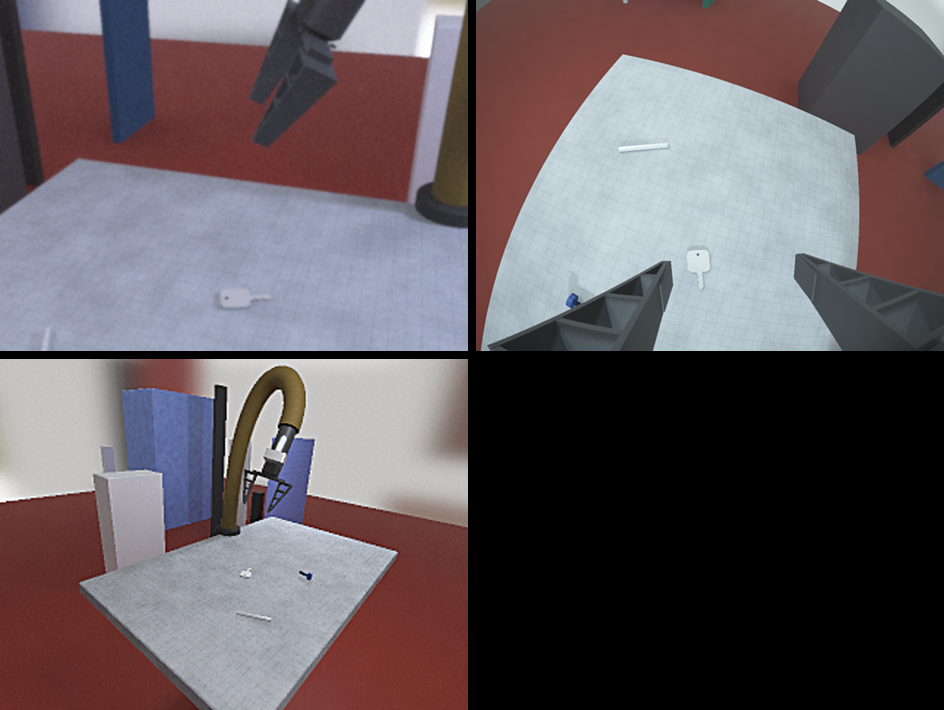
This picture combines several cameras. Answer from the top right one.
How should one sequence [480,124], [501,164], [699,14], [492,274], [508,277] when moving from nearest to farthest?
[508,277] < [492,274] < [501,164] < [480,124] < [699,14]

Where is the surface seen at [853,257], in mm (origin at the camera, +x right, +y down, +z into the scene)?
(232, 132, 310)

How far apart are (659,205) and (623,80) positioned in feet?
0.791

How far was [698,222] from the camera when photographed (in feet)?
0.971

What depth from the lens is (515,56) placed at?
52.83 inches

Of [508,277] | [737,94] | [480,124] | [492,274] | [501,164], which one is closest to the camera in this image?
[508,277]

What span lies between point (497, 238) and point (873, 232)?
7.219 ft

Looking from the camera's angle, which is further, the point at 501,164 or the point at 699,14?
the point at 699,14

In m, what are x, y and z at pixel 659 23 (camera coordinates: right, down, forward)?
(-0.449, -1.339, 1.719)

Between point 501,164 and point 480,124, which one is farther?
point 480,124

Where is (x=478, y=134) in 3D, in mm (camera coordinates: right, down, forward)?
(-1578, -277, 1007)

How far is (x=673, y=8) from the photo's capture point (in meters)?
1.889

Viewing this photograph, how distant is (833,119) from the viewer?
1.277 m

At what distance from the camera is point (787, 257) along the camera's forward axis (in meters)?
0.295

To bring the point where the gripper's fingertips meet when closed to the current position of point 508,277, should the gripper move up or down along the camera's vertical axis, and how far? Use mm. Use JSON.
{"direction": "down", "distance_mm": 92}

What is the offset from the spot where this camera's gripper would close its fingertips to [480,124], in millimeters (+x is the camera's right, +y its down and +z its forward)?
(-1622, -403, 933)

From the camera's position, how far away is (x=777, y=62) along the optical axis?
5.661 feet

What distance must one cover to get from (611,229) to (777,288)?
0.750 ft

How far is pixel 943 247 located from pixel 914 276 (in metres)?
0.670

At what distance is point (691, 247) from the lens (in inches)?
11.03

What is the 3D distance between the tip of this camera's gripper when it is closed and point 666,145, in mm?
252

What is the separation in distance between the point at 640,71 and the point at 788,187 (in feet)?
1.095

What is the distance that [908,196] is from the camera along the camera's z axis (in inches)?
55.83

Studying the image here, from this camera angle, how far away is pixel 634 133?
0.334 metres

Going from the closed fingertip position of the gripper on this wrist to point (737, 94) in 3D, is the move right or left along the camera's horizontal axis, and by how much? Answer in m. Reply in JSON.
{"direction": "right", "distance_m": 0.038}

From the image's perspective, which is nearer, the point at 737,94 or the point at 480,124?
the point at 737,94

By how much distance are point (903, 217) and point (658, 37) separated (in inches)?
94.45
